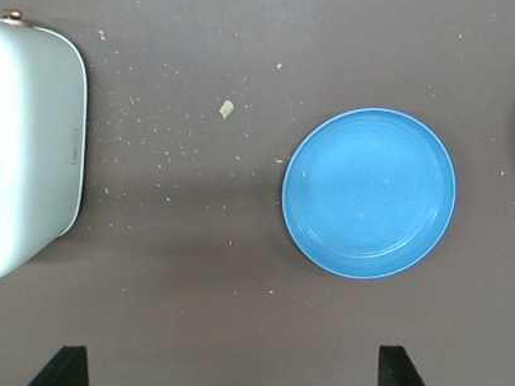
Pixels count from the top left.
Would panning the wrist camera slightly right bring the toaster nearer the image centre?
no
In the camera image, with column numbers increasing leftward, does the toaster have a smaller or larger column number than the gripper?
larger
